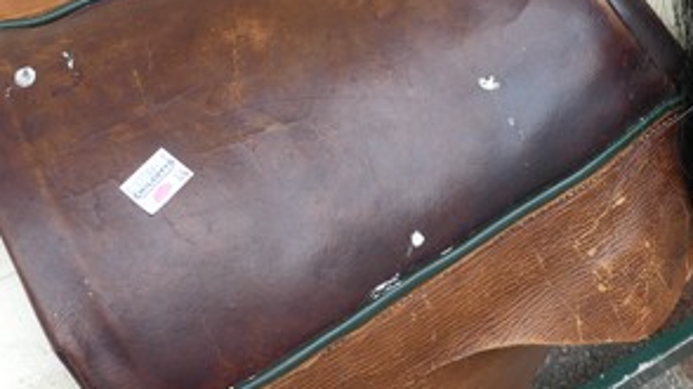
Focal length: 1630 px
Do you know how wide the white paper label is? Report lengths in inches. Answer: 1.0 in.
Estimate the distance between the camera and the white paper label. Report lengths in inches. Answer: 40.3 in.
